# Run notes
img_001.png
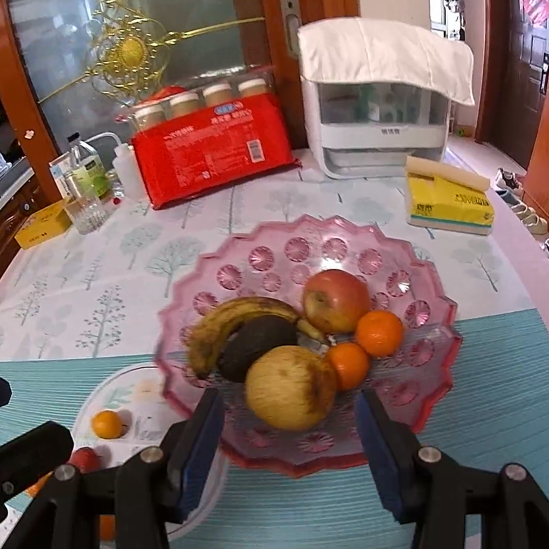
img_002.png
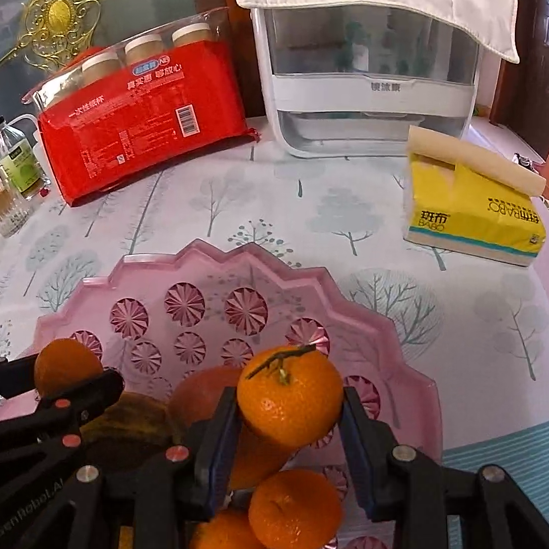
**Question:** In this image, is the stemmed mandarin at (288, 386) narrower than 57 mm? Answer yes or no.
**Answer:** yes

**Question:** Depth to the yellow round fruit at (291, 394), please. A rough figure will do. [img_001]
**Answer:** 210 mm

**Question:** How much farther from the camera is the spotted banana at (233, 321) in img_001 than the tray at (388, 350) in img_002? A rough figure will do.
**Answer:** 153 mm

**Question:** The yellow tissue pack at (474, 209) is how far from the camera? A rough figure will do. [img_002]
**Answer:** 211 mm

